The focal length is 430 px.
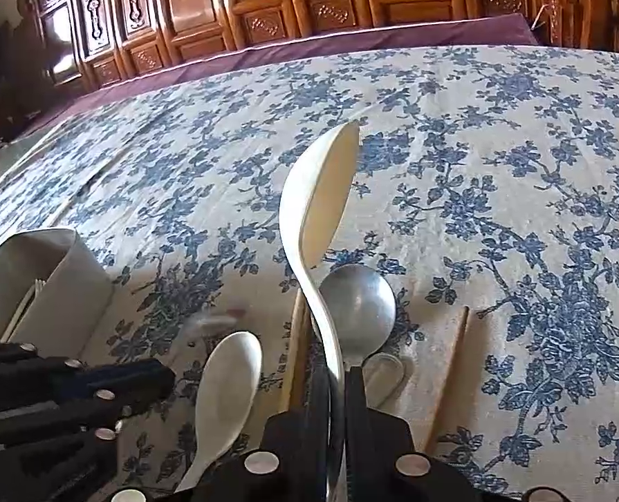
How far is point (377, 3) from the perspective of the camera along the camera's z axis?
102.4 cm

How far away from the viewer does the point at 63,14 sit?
1.35 metres

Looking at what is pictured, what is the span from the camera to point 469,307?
8.12 inches

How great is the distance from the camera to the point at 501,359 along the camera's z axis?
18.0 cm

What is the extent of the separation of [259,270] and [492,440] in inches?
6.72

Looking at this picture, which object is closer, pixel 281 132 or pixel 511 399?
pixel 511 399

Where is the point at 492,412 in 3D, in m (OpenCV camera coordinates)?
(0.079, 0.070, 0.163)

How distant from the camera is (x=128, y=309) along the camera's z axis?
272mm

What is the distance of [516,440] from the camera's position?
0.15 m

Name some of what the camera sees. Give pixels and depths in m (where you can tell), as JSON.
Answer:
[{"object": "tray", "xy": [61, 257]}, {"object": "ladle", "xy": [321, 202], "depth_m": 0.144}]

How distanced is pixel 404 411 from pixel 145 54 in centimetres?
153.4

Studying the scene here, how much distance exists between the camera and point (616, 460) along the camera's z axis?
126 millimetres

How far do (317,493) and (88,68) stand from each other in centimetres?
181.6

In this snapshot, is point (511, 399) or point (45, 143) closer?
point (511, 399)

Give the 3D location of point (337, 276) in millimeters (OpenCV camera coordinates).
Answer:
(14, 13, 221)

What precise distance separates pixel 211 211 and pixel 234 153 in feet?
0.29

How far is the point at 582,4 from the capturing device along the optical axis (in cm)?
45.8

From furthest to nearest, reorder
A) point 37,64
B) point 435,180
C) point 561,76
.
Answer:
point 37,64 → point 561,76 → point 435,180
